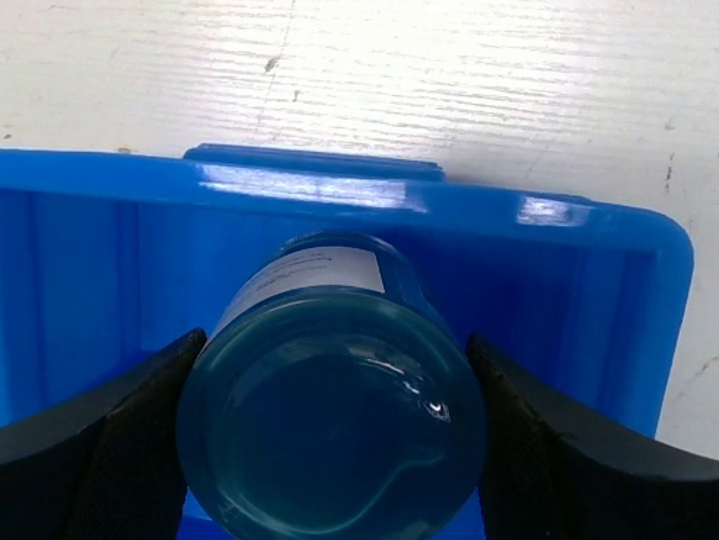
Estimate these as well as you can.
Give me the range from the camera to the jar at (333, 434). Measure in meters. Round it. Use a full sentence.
The range from the camera to the jar at (333, 434) is 0.11 m.
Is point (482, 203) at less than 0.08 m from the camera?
no
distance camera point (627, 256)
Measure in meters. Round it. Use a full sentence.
Point (627, 256) lies at roughly 0.15 m from the camera.
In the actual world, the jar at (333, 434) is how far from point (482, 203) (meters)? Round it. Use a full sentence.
The straight-line distance between the jar at (333, 434) and point (482, 203) is 0.07 m.
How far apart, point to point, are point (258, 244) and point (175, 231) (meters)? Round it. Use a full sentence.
Point (258, 244) and point (175, 231) sit about 0.04 m from each other.
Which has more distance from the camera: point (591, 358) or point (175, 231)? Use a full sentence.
For point (175, 231) versus point (591, 358), the deeper object is point (175, 231).
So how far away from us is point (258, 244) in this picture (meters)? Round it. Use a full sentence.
The z-distance from the camera to point (258, 244) is 0.24 m.
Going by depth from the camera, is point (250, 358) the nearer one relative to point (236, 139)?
yes
